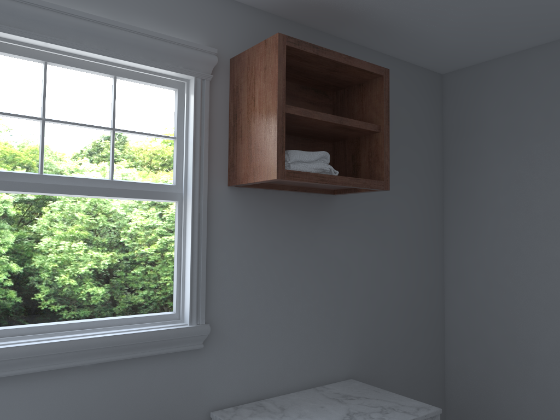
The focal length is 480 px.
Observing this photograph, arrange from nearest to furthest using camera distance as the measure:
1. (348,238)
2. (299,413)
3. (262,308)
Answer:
(299,413)
(262,308)
(348,238)

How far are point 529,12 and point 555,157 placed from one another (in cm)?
76

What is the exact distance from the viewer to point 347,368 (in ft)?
8.23

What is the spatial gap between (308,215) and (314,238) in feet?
0.40

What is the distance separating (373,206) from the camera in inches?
105

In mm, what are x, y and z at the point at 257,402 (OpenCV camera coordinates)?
(-97, 846, 2133)

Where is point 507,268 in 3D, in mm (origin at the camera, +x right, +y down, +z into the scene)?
(1277, 331, 2726)

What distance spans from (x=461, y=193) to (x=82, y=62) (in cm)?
223

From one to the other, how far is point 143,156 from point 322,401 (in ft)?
43.3

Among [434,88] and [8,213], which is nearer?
[434,88]

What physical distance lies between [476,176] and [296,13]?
1450 millimetres

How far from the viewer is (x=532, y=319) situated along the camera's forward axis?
260 cm

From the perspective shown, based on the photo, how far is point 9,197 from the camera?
12.7 metres

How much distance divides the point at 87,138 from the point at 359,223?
13.0 m

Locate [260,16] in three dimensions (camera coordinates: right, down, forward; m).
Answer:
(-0.09, -0.90, 2.25)

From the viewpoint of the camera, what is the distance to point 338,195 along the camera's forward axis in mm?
2514

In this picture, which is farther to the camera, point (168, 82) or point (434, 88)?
point (434, 88)

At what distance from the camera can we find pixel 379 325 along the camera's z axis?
2.67 m

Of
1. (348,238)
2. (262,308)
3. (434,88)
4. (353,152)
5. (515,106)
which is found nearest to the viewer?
(262,308)

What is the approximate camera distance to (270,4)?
7.23 feet

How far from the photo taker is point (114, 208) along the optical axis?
1369 cm

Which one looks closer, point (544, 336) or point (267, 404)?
point (267, 404)

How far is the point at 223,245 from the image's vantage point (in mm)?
2089
